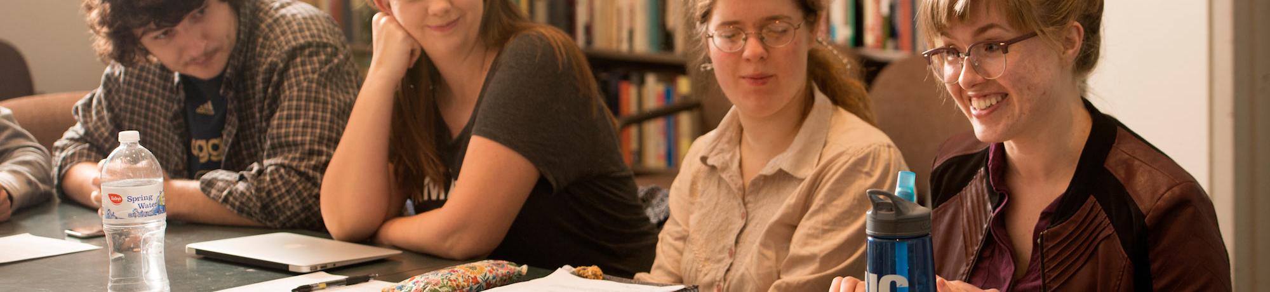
which nearer the silver laptop at (289, 250) or the wooden shelf at (636, 61)	silver laptop
the black graphic t-shirt at (564, 164) est. width (cm)	36
the eyeglasses with thin frame at (976, 58) measured length (cm)	12
distant one of the black graphic t-shirt at (564, 164), the eyeglasses with thin frame at (976, 58)	black graphic t-shirt
the silver laptop at (289, 250) distance from the shirt collar at (783, 160) (cm)	67
the eyeglasses with thin frame at (976, 58) → the black graphic t-shirt at (564, 164) length (cm)	73
